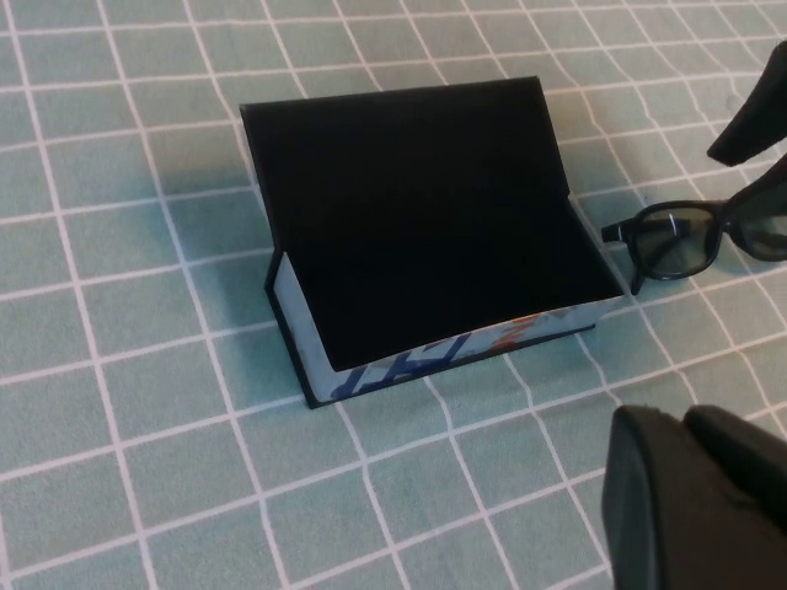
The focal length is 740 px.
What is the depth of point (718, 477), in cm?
8.7
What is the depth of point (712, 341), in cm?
42.3
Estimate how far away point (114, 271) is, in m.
0.35
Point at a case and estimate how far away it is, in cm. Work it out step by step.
Position in the image: (418, 235)
Edge pixels: (389, 91), (467, 362)
Span in the image = √((467 - 389)² + (362 - 91)²) = 282 px
Real span ≈ 13.8 cm
Distance from the camera = focal length × real span / span in the image = 740 × 13.8 / 282 = 36.2 cm
